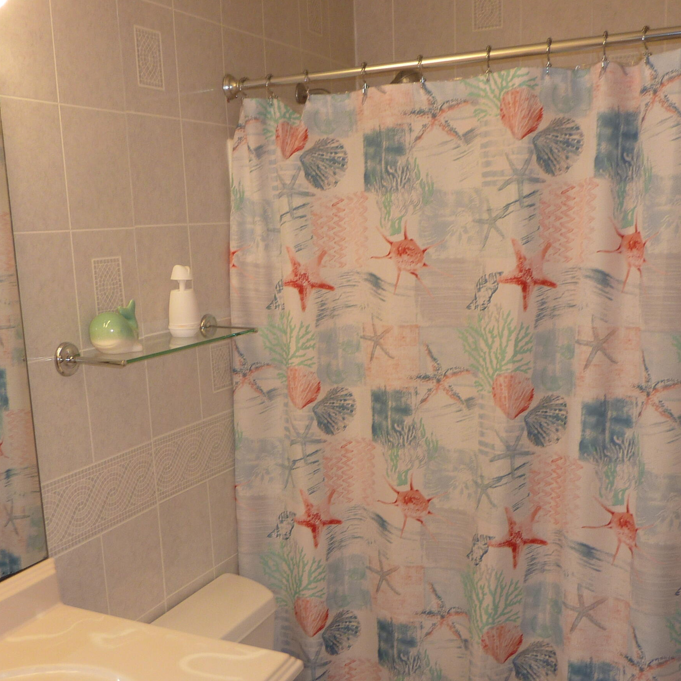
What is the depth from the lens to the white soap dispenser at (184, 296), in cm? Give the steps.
Opposite edges: (184, 265), (184, 337)
True size across the line of sight ~ 16.7 cm
Apparent size = 337 - 265 = 72 px
Focal length ~ 840 px
Depth = focal length * true size / apparent size = 840 * 16.7 / 72 = 194.8 cm
